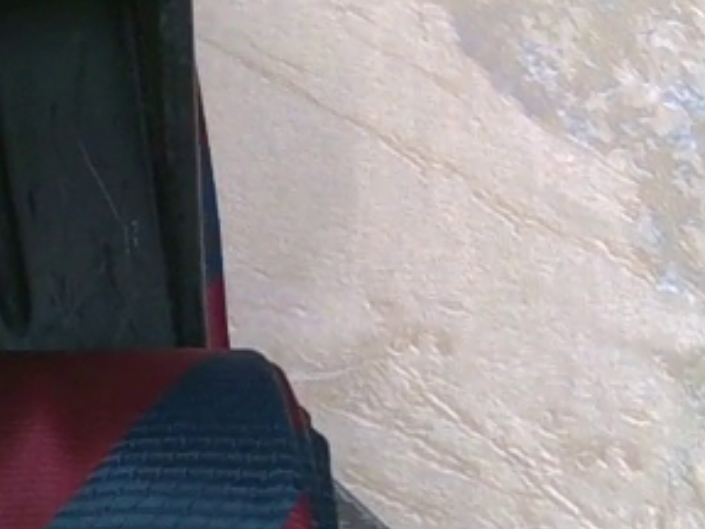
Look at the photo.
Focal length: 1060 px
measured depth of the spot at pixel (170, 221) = 0.118 m
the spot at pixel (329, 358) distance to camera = 0.180 m
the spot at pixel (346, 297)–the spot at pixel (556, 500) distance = 0.048 m
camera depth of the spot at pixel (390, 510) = 0.166 m
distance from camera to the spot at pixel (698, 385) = 0.194 m
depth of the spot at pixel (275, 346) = 0.178 m
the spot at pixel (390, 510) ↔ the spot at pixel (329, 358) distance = 0.028 m
